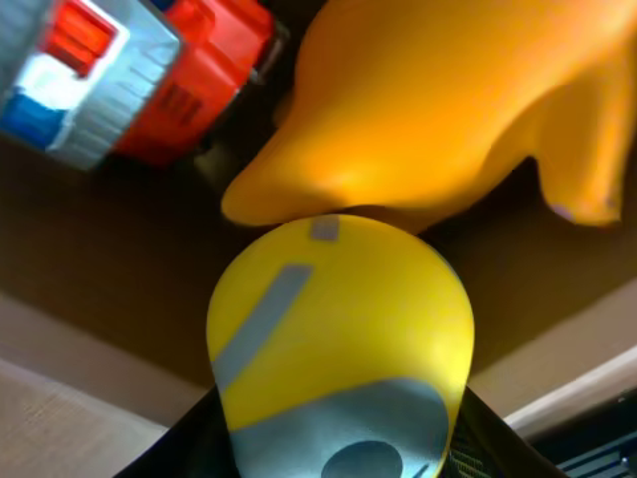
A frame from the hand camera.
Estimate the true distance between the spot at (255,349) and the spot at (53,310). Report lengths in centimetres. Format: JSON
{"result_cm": 5.2}
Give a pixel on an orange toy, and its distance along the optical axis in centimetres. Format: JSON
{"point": [449, 106], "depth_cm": 9.0}
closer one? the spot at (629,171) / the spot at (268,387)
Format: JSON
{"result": "spot at (268,387)"}
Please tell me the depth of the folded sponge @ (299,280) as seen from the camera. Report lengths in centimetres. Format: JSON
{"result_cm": null}
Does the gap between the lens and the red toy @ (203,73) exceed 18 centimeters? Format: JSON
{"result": false}
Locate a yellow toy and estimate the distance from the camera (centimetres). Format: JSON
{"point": [343, 332], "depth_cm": 6.7}
